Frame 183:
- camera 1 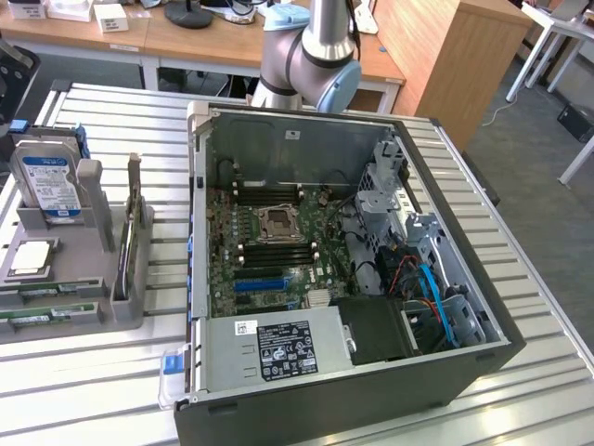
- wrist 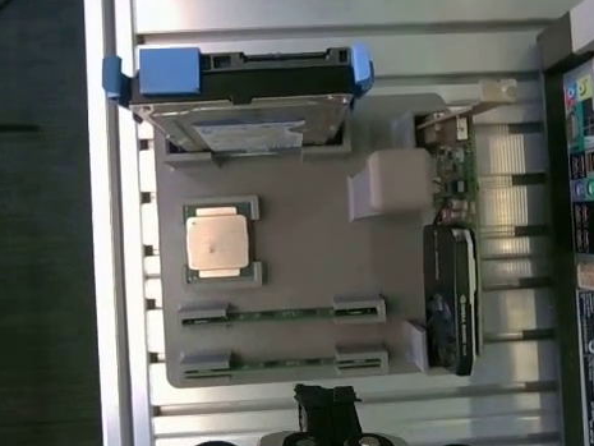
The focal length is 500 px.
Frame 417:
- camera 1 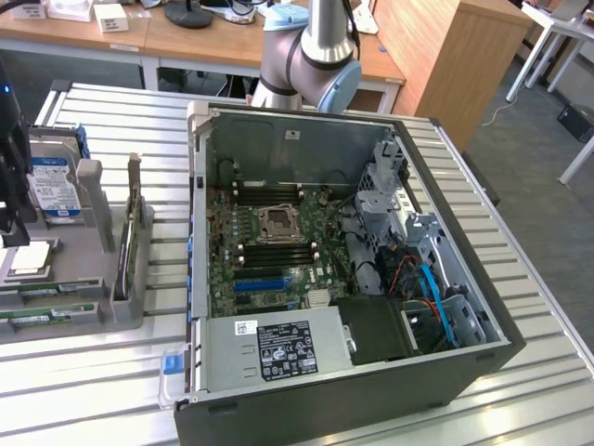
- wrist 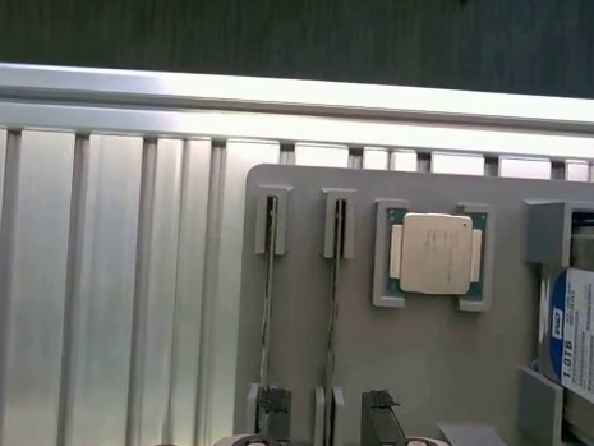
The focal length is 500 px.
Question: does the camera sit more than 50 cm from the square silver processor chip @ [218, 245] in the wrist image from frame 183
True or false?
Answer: false

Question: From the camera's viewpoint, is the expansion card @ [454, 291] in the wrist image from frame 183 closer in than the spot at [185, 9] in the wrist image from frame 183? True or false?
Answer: true

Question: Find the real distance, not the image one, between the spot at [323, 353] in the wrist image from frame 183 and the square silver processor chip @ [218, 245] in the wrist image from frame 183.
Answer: Around 11.0 cm.

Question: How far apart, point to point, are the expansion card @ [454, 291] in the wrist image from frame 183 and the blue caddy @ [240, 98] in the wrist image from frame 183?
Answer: 17.1 cm or so.

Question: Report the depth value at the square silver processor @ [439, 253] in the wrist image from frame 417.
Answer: It's about 27.1 cm away.

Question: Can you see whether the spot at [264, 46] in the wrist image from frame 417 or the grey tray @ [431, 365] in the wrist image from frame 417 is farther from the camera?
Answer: That would be the spot at [264, 46] in the wrist image from frame 417.

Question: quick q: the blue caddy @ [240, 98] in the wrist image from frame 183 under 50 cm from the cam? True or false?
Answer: true

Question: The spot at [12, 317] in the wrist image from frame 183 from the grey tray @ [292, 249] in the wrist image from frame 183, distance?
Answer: The distance is about 109.9 cm.

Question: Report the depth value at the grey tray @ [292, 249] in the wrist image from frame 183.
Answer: It's 36.9 cm away.

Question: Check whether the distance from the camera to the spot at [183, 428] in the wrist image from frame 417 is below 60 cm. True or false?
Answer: true

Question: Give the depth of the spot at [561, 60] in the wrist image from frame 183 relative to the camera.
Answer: I'd say 34.3 cm.

